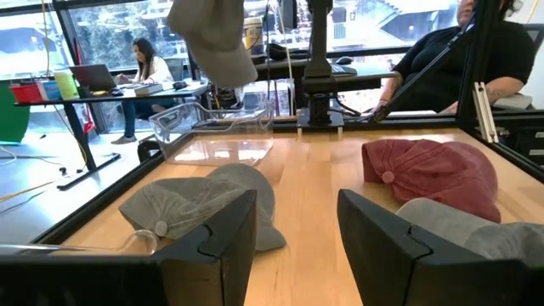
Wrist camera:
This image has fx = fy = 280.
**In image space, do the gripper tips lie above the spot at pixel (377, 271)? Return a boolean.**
True.

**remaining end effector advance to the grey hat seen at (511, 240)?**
Approx. 11.4 centimetres.

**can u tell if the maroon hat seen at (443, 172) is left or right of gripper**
Right.

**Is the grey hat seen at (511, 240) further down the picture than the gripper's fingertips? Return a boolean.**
True.

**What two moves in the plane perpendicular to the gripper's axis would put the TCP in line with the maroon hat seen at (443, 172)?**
22.2 centimetres to the right, then 9.6 centimetres down.

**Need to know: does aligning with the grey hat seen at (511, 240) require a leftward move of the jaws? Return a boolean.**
False

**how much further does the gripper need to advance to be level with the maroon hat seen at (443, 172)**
Approx. 25.2 centimetres.

